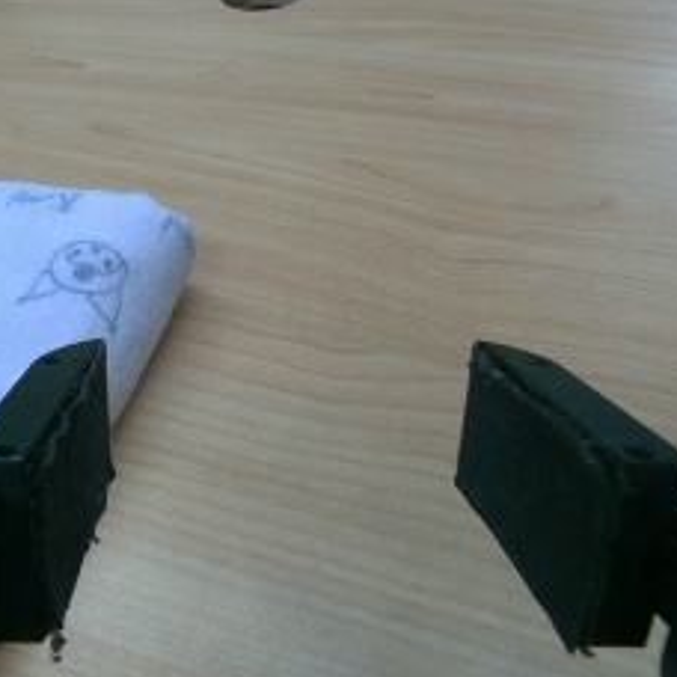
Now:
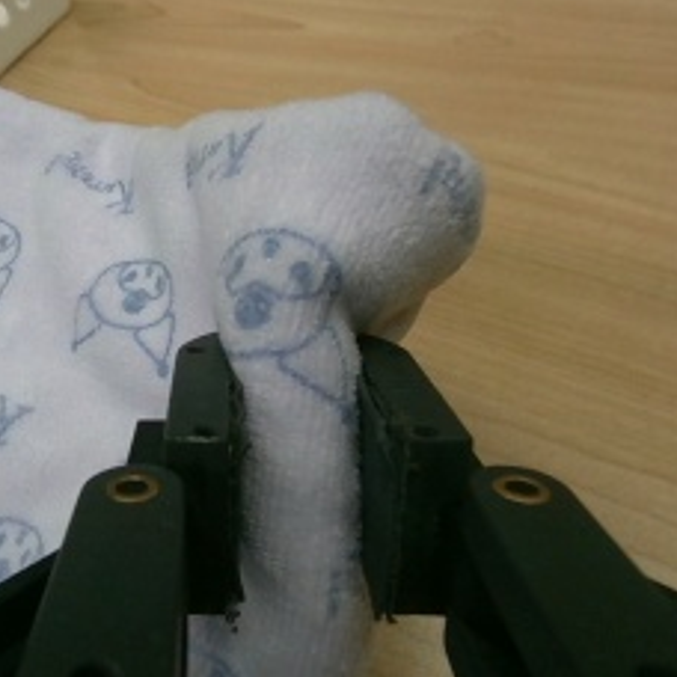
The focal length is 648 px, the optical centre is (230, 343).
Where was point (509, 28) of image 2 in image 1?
[237, 68]
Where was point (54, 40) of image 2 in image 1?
out of view
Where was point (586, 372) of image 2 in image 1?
[254, 282]
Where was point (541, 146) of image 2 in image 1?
[247, 144]
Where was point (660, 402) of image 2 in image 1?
[299, 296]
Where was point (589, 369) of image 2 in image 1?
[256, 280]
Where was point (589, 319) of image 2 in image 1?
[261, 249]
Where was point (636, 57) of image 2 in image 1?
[320, 87]
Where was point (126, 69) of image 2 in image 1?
out of view
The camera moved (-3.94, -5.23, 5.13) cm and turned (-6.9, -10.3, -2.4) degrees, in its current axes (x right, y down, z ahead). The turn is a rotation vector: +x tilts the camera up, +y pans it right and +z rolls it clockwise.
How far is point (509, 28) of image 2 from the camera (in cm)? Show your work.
Same point in image 1: (237, 68)
Lens distortion: small
Corrected for the turn = (237, 68) rotated by (6.9, 10.3, 2.4) degrees = (374, -34)
Shift in x = 374 − 509 = -135 px
Pixels from centre = 374 − 230 = 144 px
Depth = (focal length × move right − pixels from centre × move ahead) ÷ shift = (648 × (-3.94) − 144 × 5.13) ÷ (-135) = (-2553.12 − 738.72) ÷ (-135) = -3291.84 ÷ (-135) = 24.4 cm
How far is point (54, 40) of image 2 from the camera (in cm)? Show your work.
Same point in image 1: out of view, so can't triangulate
Depth by eye ≈ 30.7 cm
